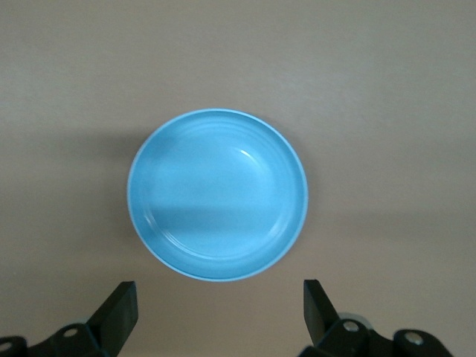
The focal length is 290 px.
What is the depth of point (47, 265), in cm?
35.9
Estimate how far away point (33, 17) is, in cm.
30.1
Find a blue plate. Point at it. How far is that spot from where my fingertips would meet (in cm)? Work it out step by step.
Where the fingertips would meet: at (220, 284), depth ≈ 16.4 cm
Blue plate: at (217, 186), depth ≈ 33.0 cm
Ahead = object depth - fingertip depth = 33.0 - 16.4 = 16.6 cm
Right of the fingertips ≈ -1.4 cm
Down from the fingertips ≈ -5.2 cm
Distance = √(ahead² + right² + down²) = √(16.6² + (-1.4)² + (-5.2)²) = 17.5 cm
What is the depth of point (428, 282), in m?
0.36
